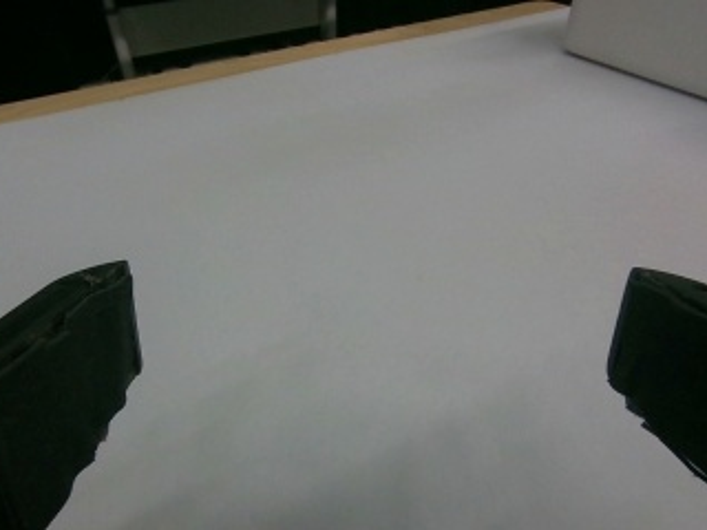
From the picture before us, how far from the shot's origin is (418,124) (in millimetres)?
339

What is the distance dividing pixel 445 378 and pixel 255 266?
100 mm

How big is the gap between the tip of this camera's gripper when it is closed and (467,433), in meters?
0.080

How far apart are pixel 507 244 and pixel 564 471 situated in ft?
0.380

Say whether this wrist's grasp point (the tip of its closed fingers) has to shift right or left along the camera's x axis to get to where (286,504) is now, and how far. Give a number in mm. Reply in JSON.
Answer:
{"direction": "left", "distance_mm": 25}

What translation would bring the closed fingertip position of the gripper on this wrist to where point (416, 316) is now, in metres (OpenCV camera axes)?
(0.022, 0.015, 0.091)

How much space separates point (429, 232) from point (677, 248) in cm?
12.2

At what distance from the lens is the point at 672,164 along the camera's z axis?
0.307m

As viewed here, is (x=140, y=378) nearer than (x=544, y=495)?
No

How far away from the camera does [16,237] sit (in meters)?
0.231

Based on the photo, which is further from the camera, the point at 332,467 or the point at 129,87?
the point at 129,87

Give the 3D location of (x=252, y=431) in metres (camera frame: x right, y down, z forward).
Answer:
(-0.034, 0.057, 0.161)

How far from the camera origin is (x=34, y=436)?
0.061m

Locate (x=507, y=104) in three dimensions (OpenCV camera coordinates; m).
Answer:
(0.116, -0.121, 0.367)

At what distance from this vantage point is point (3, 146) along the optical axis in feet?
0.980

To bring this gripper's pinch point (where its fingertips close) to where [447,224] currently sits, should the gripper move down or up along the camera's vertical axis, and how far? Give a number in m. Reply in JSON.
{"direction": "up", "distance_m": 0.028}

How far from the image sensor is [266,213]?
0.254 m

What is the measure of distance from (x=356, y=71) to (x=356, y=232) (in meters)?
0.224

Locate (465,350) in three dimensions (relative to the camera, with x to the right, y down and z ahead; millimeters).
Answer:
(44, 34, 191)

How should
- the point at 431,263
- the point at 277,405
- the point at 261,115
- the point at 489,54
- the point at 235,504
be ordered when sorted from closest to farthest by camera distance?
the point at 235,504, the point at 277,405, the point at 431,263, the point at 261,115, the point at 489,54

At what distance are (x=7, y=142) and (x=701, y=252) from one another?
41.2 cm

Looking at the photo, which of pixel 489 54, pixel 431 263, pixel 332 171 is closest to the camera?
pixel 431 263

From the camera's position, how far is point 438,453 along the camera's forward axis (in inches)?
6.24

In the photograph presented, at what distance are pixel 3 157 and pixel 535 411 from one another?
0.331 meters

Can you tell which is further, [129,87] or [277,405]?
[129,87]

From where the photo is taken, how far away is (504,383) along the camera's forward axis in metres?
0.180

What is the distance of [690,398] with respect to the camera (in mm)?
77
